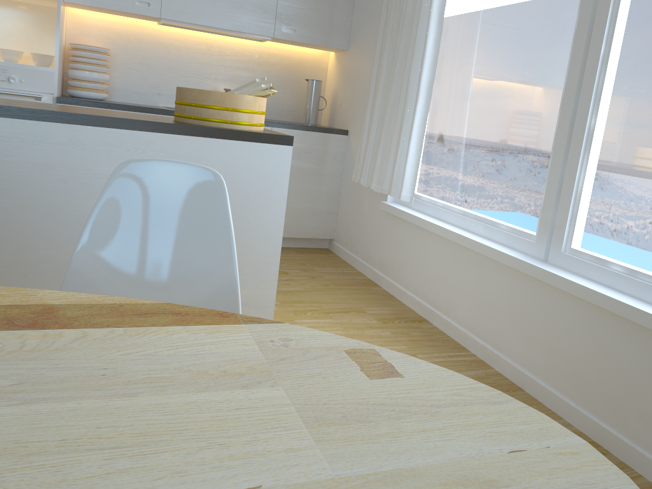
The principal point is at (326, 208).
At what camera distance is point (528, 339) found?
7.92 feet

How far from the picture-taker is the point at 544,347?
2325 millimetres

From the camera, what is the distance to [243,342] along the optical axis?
2.60ft

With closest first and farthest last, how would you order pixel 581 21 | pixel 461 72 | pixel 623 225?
pixel 623 225 < pixel 581 21 < pixel 461 72

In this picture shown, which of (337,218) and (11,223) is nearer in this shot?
(11,223)

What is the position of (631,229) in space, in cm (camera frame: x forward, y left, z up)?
(208, -113, -8)

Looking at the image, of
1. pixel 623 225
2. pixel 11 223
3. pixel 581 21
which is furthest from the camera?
pixel 581 21

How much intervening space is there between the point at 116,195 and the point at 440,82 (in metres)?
2.40

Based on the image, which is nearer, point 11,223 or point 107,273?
point 107,273

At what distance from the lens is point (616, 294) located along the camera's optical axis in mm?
2028

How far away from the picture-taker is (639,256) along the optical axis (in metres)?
2.05

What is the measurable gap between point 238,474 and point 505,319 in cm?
224

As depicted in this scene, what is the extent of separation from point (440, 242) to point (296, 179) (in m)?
1.47

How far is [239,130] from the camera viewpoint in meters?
2.18

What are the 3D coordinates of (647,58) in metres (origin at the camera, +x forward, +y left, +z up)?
(2.06, -1.17, 0.55)

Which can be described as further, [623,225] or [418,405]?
[623,225]

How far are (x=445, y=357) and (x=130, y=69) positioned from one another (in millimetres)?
3061

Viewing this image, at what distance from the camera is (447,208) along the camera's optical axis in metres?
3.15

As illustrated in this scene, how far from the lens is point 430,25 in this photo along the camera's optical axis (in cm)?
314

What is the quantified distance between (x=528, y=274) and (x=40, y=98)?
9.83 feet

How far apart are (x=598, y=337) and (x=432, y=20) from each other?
74.6 inches

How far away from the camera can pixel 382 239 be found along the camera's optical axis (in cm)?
368

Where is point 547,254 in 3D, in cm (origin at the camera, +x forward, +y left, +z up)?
(244, -96, -20)
